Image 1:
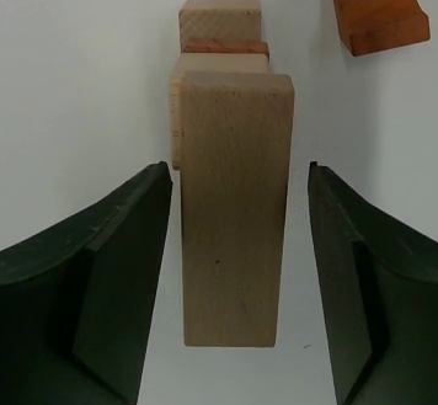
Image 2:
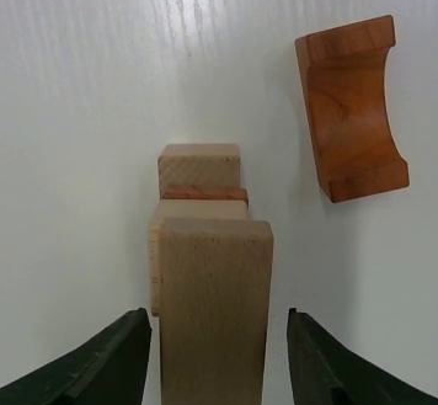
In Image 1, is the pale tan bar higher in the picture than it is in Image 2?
yes
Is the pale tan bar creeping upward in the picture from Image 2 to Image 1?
yes
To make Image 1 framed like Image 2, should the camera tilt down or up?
up
